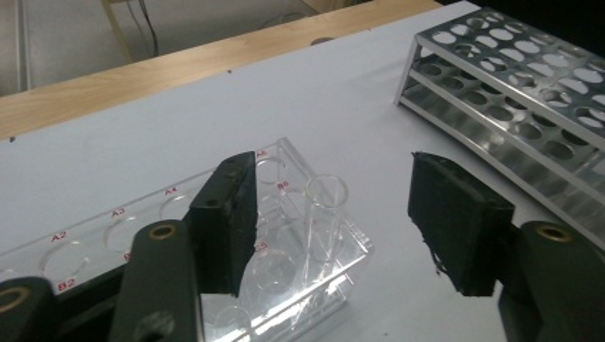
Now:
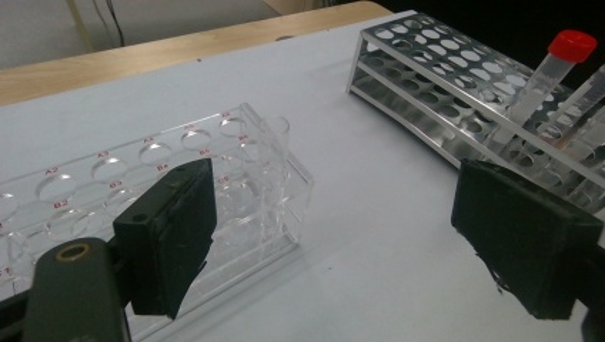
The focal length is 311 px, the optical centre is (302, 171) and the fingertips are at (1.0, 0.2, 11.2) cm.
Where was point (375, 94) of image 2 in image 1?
[426, 105]
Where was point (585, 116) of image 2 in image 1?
out of view
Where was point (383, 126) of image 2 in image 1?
[438, 144]
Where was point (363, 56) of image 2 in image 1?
[415, 63]
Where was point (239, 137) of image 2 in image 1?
[277, 185]
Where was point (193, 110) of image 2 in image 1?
[224, 131]
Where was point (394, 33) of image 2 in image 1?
[456, 36]
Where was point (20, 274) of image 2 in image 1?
out of view
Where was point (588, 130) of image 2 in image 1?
out of view
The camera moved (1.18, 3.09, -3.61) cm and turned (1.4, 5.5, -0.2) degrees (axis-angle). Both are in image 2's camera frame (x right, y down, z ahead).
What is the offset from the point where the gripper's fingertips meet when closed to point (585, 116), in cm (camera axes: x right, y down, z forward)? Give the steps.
In image 1: out of view, so can't triangulate
Estimated depth ≈ 24.3 cm
Right of the camera ≈ 22.4 cm
Down from the camera ≈ -4.4 cm
Offset = (right, down, depth) - fingertips = (22.4, -4.4, 24.3) - (1.0, 0.2, 11.2) = (21.4, -4.6, 13.1) cm
Is that point where the fingertips would close? no
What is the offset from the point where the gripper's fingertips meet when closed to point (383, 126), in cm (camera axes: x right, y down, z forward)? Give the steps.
In image 1: (438, 144)
Lens distortion: small
Corrected for the turn = (438, 144) rotated by (-1.4, -5.5, 0.2) degrees = (404, 153)
Shift in y = 153 - 126 = 27 px
Pixels from centre = 153 - 171 = -18 px
Depth = (focal length * move down - pixels from centre * move ahead) / shift = (311 * 3.09 - (-18) * (-3.61)) / 27 = (960.99 - 64.98) / 27 = 896.01 / 27 = 33.2 cm
Right of the camera = (x - centre x) * depth / focal length = (383 - 302) * 33.2 / 311 = 8.6 cm
Down from the camera = (y - centre y) * depth / focal length = (126 - 171) * 33.2 / 311 = -4.8 cm
Offset = (right, down, depth) - fingertips = (8.6, -4.8, 33.2) - (1.0, 0.2, 11.2) = (7.6, -5.0, 22.0) cm
Is that point where the fingertips would close? no
